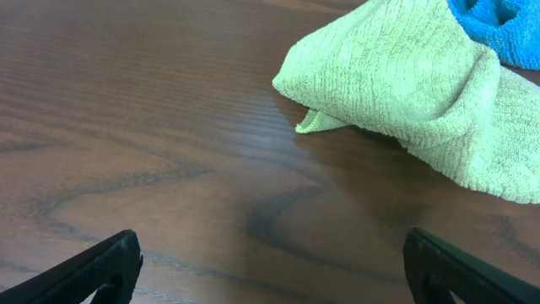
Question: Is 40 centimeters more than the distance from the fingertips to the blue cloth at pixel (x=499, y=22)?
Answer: yes

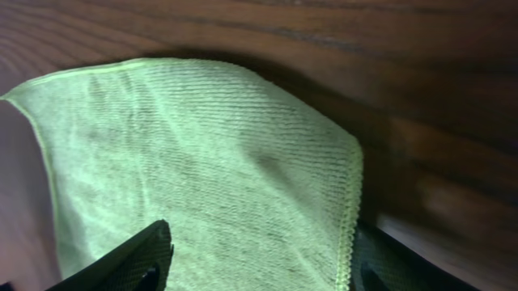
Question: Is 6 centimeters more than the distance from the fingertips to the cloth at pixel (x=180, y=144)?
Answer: no

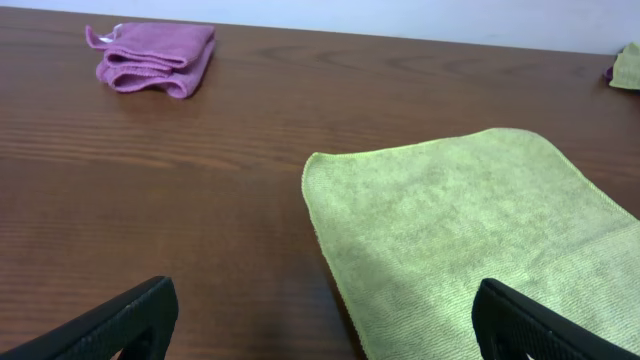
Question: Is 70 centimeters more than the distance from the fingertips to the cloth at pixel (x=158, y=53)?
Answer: yes

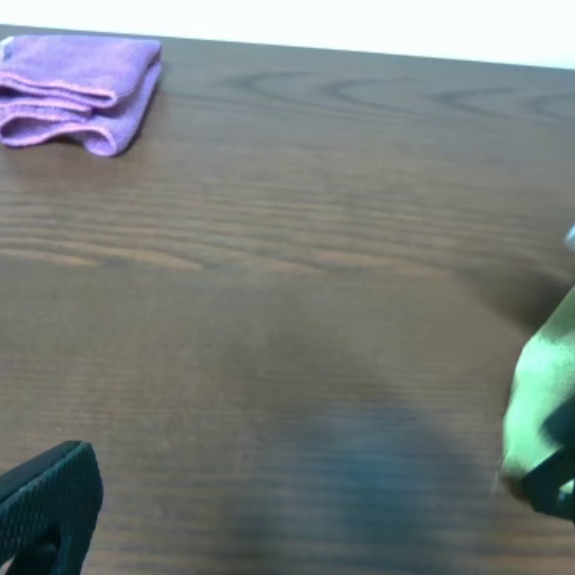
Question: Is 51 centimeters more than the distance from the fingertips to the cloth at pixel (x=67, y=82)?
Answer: yes

